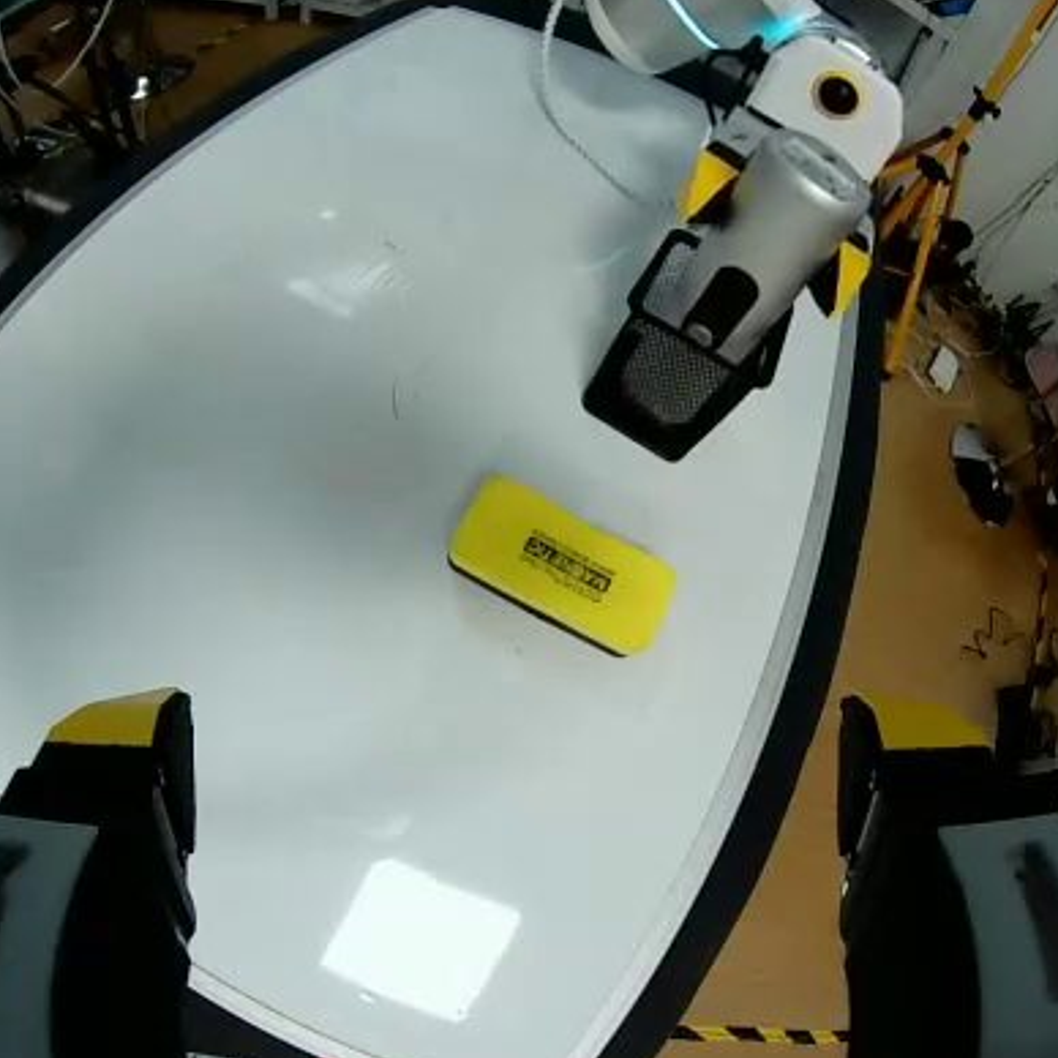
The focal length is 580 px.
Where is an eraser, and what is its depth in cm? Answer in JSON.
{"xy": [563, 565], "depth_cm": 27.4}
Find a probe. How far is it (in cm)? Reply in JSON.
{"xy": [789, 224], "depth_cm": 18.3}
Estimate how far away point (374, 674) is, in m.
0.258
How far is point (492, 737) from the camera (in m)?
0.255
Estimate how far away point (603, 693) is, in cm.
27.3
